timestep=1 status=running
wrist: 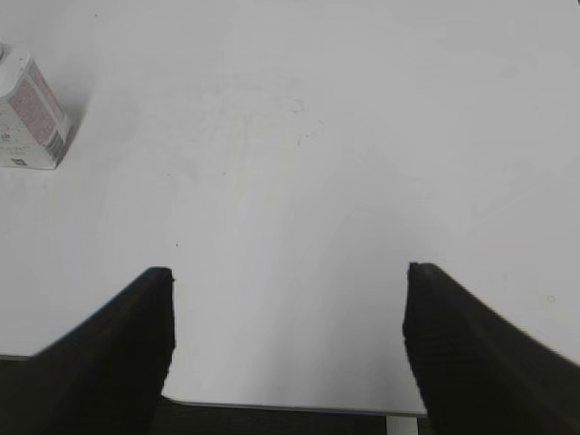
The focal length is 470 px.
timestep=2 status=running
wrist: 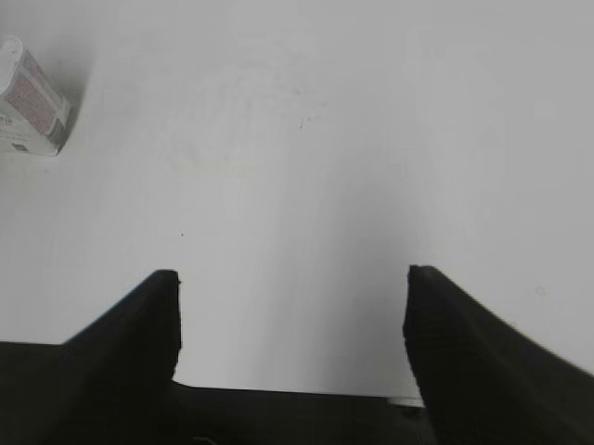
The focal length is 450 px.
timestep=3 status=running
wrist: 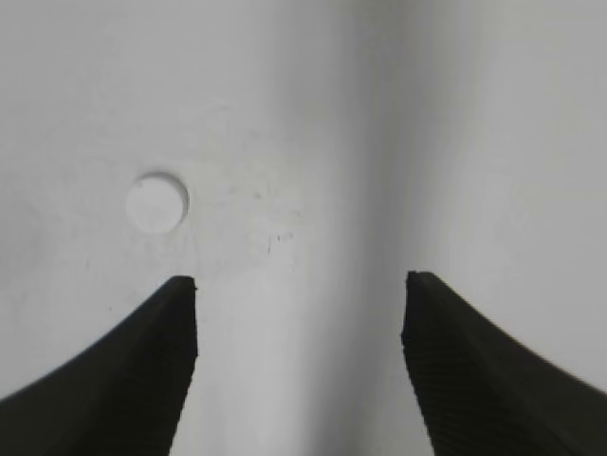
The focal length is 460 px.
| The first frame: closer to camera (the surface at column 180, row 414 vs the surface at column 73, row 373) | surface at column 73, row 373 |
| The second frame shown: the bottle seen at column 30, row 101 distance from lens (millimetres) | 354 |
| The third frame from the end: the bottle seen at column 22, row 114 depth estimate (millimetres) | 364 |
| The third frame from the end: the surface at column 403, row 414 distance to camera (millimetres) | 323 |
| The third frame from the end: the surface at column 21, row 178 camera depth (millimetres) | 418 |
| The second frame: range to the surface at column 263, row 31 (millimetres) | 469 |
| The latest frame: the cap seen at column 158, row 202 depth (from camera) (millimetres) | 316 |
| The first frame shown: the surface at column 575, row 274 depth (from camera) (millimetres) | 368 |
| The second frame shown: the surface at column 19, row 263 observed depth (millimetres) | 368 |
